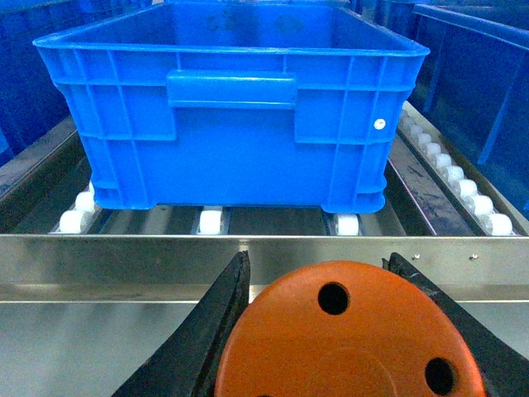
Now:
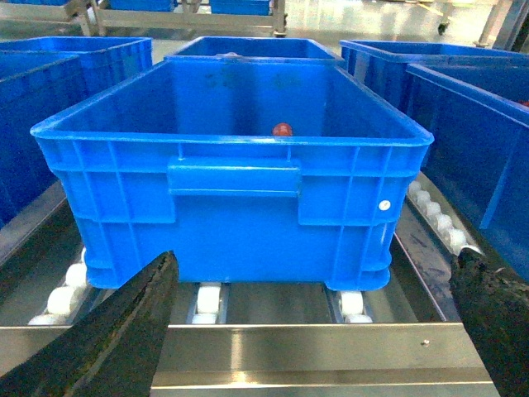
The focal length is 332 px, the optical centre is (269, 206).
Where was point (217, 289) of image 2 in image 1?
[219, 212]
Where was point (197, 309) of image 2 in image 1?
[199, 230]
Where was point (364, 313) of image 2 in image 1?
[358, 233]
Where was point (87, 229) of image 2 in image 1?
[92, 149]
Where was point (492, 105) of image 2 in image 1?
[497, 34]
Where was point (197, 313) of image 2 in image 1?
[200, 232]
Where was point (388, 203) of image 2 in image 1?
[383, 121]
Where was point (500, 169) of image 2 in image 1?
[501, 102]
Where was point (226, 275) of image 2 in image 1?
[227, 198]
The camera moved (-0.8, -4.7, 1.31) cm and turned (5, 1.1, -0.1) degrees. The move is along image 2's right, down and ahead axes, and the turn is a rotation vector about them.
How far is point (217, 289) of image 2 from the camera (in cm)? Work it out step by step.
In image 1: (219, 212)
Lens distortion: small
With the camera's turn undone = (219, 212) rotated by (-5, -1.1, 0.1) degrees = (212, 241)
Shift in y = 241 - 289 = -48 px
Pixels from centre = 241 - 206 = 35 px
Depth = (focal length * move down - pixels from centre * move ahead) / shift = (332 * (-4.7) - 35 * 1.31) / (-48) = (-1560.4 - 45.85) / (-48) = -1606.25 / (-48) = 33.5 cm
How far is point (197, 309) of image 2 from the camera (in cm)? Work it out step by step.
In image 1: (199, 230)
Lens distortion: small
With the camera's turn undone = (199, 230) rotated by (-5, -1.1, 0.1) degrees = (191, 259)
Shift in y = 259 - 309 = -50 px
Pixels from centre = 259 - 206 = 53 px
Depth = (focal length * move down - pixels from centre * move ahead) / shift = (332 * (-4.7) - 53 * 1.31) / (-50) = (-1560.4 - 69.43) / (-50) = -1629.83 / (-50) = 32.6 cm
